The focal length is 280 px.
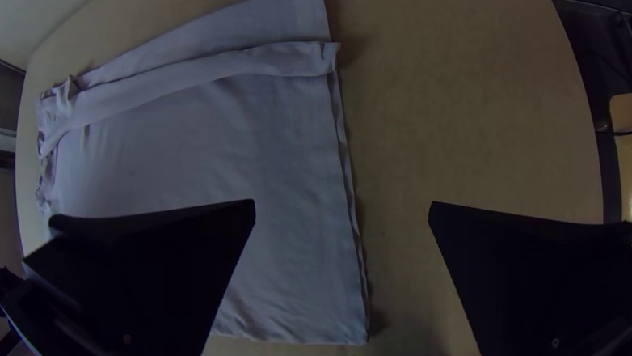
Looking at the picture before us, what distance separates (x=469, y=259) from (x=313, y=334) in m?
0.240

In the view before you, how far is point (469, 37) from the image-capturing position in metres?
0.237

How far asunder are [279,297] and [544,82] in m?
0.374

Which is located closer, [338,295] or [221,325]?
[338,295]

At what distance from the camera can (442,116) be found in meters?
0.244

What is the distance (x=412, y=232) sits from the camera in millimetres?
248

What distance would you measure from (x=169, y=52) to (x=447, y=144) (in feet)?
1.104

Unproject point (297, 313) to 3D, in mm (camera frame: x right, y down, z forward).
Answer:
(-21, 142, 265)

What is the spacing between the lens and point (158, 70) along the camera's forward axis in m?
0.278

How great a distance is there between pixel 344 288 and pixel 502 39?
0.317 meters

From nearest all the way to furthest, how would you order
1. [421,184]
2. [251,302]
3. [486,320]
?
[486,320] < [421,184] < [251,302]

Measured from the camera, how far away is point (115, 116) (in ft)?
0.983

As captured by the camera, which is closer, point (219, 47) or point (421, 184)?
point (421, 184)

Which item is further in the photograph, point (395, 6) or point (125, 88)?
point (125, 88)

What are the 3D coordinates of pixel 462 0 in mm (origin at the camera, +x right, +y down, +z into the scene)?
(167, -200, 238)

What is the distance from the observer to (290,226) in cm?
26.7

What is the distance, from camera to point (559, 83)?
0.708 feet

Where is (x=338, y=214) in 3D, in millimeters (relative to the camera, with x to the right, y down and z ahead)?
(20, 34, 259)

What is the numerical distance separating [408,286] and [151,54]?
1.325 ft

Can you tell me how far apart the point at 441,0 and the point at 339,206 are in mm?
254

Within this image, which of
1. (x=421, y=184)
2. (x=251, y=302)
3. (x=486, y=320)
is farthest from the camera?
(x=251, y=302)

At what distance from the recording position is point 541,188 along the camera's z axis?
0.733ft

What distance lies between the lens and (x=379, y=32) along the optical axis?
25.5 cm
